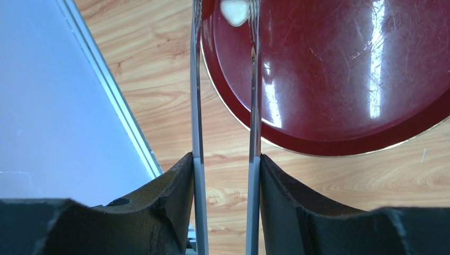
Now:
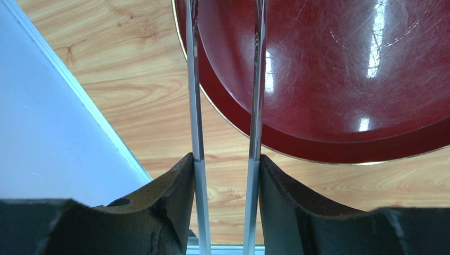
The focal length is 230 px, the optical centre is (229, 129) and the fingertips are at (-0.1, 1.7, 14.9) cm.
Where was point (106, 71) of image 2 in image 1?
[143, 81]
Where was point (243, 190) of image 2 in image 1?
[248, 192]
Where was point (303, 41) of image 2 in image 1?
[290, 55]
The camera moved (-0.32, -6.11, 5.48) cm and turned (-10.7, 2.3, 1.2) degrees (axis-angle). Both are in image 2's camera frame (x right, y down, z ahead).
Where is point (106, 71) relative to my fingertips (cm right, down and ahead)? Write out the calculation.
Match in image 1: (143, 81)
Lens distortion: small
With the camera's turn undone = (143, 81) rotated by (10.7, -2.3, -1.2) degrees = (125, 35)
Disparity in y = 35 - 71 = -36 px
Pixels from centre = 35 - 129 = -94 px
Depth = (focal length · move down - pixels from centre · move ahead) / disparity = (230 · (-6.11) - (-94) · 5.48) / (-36) = (-1405.3 - (-515.12)) / (-36) = -890.18 / (-36) = 24.7 cm
Right of the camera = (x - centre x) · depth / focal length = (106 - 229) · 24.7 / 230 = -13.2 cm
Down from the camera = (y - centre y) · depth / focal length = (71 - 129) · 24.7 / 230 = -6.2 cm
From the fingertips = (right, down, depth) - fingertips = (-13.2, -6.2, 24.7) - (-0.1, 1.7, 14.9) = (-13.1, -7.9, 9.8) cm
Between the fingers? no
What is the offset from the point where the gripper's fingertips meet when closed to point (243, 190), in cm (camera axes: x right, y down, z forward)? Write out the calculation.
Match in image 1: (248, 192)
Lens distortion: small
With the camera's turn undone = (248, 192) rotated by (10.7, -2.3, -1.2) degrees = (239, 147)
Disparity in y = 147 - 190 = -43 px
Pixels from centre = 147 - 129 = 18 px
Depth = (focal length · move down - pixels from centre · move ahead) / disparity = (230 · (-6.11) - 18 · 5.48) / (-43) = (-1405.3 - 98.64) / (-43) = -1503.94 / (-43) = 35.0 cm
Right of the camera = (x - centre x) · depth / focal length = (243 - 229) · 35.0 / 230 = 2.1 cm
Down from the camera = (y - centre y) · depth / focal length = (190 - 129) · 35.0 / 230 = 9.3 cm
From the fingertips = (right, down, depth) - fingertips = (2.1, 9.3, 35.0) - (-0.1, 1.7, 14.9) = (2.2, 7.6, 20.1) cm
Between the fingers? no
